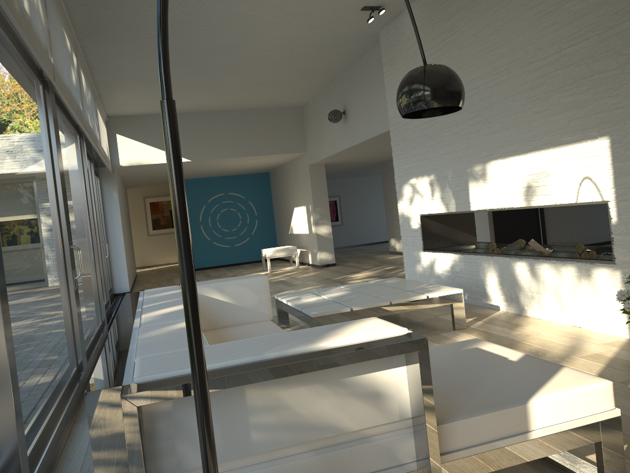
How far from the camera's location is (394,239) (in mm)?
11557

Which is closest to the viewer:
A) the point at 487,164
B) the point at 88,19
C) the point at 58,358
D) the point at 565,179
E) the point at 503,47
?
the point at 58,358

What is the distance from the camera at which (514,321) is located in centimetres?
428

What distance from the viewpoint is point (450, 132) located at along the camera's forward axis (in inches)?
203

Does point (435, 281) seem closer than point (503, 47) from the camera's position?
No

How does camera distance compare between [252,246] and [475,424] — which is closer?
[475,424]

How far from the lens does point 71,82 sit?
4.80m

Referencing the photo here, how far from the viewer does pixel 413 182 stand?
600 cm

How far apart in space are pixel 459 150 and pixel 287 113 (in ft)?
18.4

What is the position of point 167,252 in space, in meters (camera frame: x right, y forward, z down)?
(-4.47, 16.55, 0.69)

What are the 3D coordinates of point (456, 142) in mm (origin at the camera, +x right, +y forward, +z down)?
(1320, 5102, -812)

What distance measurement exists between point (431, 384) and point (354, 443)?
0.27 meters

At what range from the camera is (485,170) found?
4.73m

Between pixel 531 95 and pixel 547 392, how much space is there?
294 centimetres

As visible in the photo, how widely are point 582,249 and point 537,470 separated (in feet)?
8.70

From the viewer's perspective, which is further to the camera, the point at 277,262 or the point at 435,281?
the point at 277,262

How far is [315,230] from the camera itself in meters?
10.3

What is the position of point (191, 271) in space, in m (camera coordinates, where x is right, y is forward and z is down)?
(-0.20, 0.89, 0.07)

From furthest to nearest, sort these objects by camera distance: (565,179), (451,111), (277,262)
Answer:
1. (277,262)
2. (565,179)
3. (451,111)

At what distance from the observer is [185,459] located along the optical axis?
1.34 m

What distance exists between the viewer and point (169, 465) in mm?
1333

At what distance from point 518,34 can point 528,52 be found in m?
0.20

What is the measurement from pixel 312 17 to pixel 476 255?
2.96m
